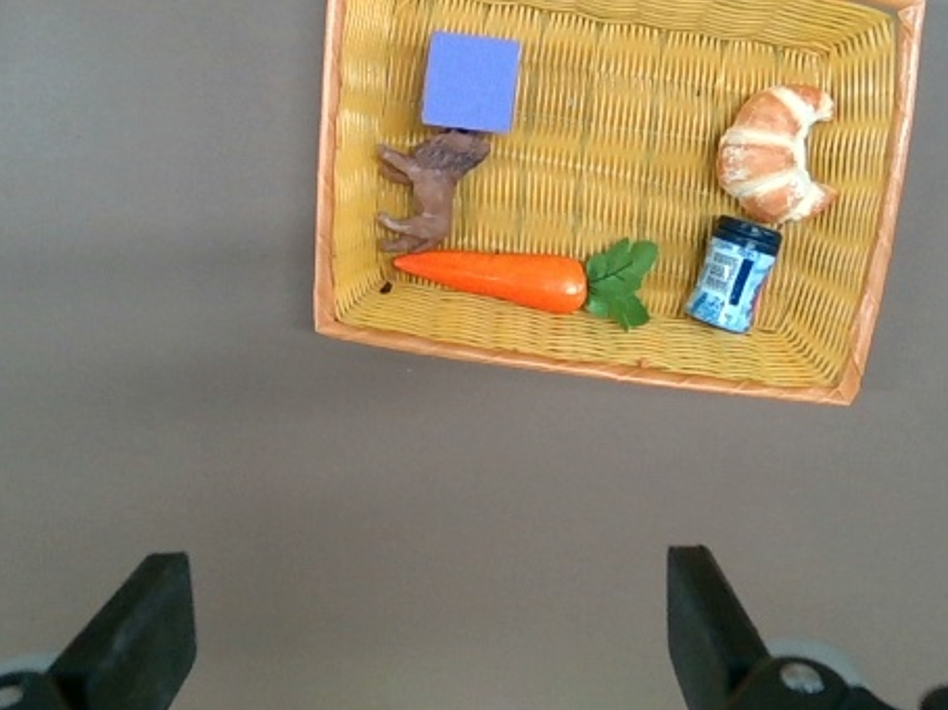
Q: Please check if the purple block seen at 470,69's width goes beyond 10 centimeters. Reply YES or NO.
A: NO
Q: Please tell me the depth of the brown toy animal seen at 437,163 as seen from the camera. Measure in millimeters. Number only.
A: 578
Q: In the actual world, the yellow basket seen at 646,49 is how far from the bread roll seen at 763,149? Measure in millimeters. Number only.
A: 112
